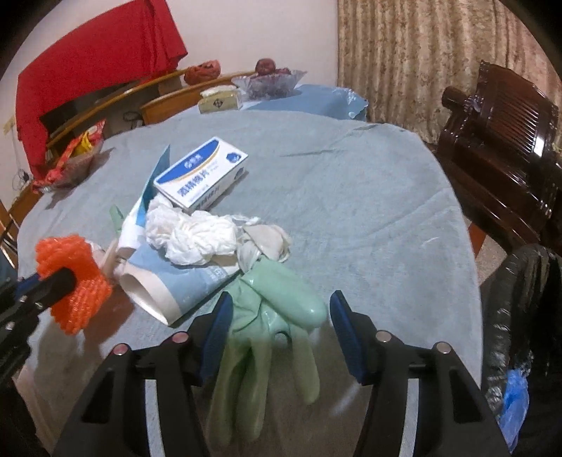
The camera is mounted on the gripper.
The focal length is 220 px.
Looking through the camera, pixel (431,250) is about 141 mm away.
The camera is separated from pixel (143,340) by 127 mm.
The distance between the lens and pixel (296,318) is 109 mm.
